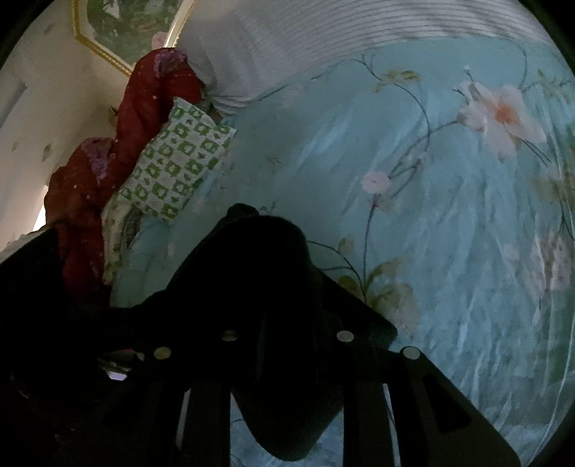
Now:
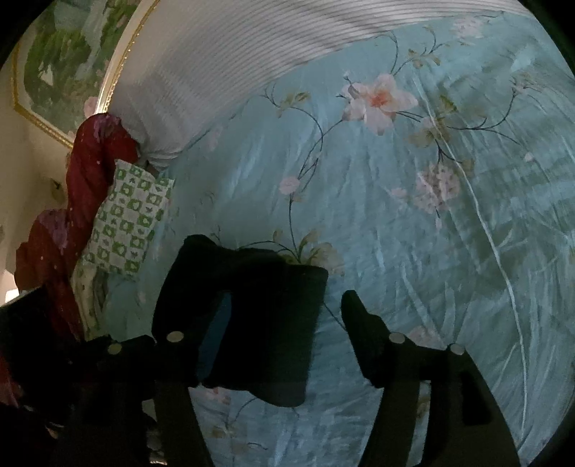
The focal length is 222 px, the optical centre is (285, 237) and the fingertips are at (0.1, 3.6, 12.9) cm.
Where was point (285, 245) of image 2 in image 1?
[353, 263]
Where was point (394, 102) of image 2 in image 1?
[521, 126]
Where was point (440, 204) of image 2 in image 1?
[545, 291]
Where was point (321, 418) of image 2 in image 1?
out of view
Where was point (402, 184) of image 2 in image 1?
[517, 242]
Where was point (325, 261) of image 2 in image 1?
[398, 310]
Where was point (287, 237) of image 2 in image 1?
[357, 254]
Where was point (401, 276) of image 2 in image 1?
[474, 367]
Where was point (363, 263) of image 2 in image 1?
[441, 332]
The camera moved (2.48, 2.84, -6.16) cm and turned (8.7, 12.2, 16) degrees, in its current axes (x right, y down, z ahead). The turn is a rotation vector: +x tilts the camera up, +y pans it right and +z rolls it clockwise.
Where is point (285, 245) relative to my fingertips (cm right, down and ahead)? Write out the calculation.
In image 1: (353, 263)
Lens distortion: small
With the camera's turn undone = (353, 263) rotated by (-8.7, -12.2, -16) degrees = (314, 283)
Parallax in y = 283 - 245 = 38 px
Pixels from centre = 283 - 237 = 46 px
Depth = (focal length * move down - pixels from centre * move ahead) / parallax = (222 * 2.84 - 46 * (-6.16)) / 38 = (630.48 - (-283.36)) / 38 = 913.84 / 38 = 24.0 cm
Right of the camera = (x - centre x) * depth / focal length = (285 - 285) * 24.0 / 222 = 0.0 cm
Down from the camera = (y - centre y) * depth / focal length = (245 - 237) * 24.0 / 222 = 0.9 cm
Offset = (right, down, depth) - fingertips = (0.0, 0.9, 24.0) - (0.1, 3.6, 12.9) = (-0.1, -2.7, 11.1) cm
Would the fingertips close on that exact spot? no
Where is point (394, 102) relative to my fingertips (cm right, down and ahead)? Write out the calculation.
In image 1: (521, 126)
Lens distortion: too large to triangulate
Depth by eye ~ 21.0 cm
Right of the camera ~ 13.3 cm
Down from the camera ~ -16.5 cm
Offset = (right, down, depth) - fingertips = (13.3, -16.5, 21.0) - (0.1, 3.6, 12.9) = (13.2, -20.1, 8.1) cm
Would the fingertips close on that exact spot? no
